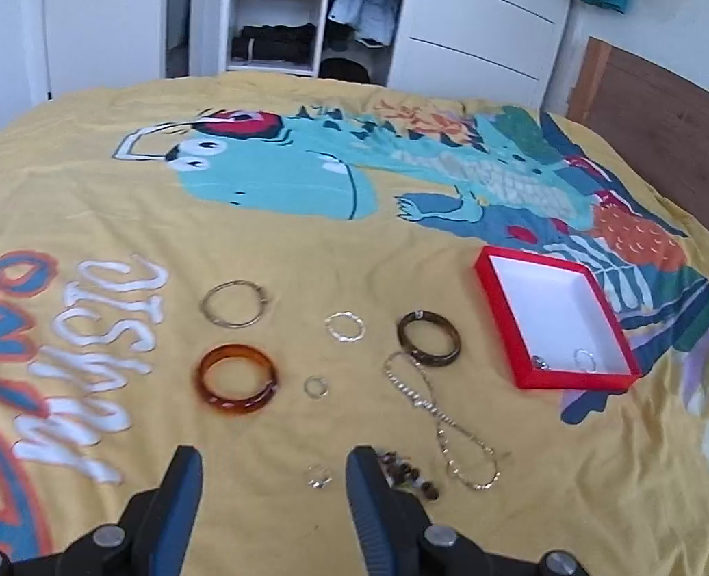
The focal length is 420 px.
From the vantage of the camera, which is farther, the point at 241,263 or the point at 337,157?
the point at 337,157

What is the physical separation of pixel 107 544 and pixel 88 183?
0.663 meters

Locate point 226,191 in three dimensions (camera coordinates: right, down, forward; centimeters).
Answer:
(-18.7, -15.0, 60.6)

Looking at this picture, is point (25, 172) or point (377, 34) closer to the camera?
point (25, 172)

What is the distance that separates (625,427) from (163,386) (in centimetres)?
53.2

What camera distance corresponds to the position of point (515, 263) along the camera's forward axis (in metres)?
0.586

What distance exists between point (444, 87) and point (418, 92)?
0.383 feet

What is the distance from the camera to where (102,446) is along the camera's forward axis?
0.869ft

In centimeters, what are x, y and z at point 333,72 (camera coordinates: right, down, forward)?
(-5.9, -107.6, 190.7)

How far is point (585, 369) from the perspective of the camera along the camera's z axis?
49.5 cm

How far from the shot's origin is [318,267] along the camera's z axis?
1.671 feet

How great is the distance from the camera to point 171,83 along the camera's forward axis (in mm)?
1065

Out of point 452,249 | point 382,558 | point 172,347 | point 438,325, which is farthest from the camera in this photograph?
point 452,249

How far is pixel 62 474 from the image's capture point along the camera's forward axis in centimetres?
23.7

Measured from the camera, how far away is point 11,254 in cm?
40.9

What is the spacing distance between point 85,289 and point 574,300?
0.669 m

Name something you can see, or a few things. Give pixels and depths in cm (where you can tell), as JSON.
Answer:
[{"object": "small silver ring", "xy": [317, 476]}, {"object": "tiny ring", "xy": [315, 387]}, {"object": "yellow bedspread", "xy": [76, 194], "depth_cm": 52.8}, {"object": "thin wire hoop", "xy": [237, 304]}, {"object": "pale ring", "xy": [345, 325]}, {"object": "glossy amber bangle", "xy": [239, 380]}]

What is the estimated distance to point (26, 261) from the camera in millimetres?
405
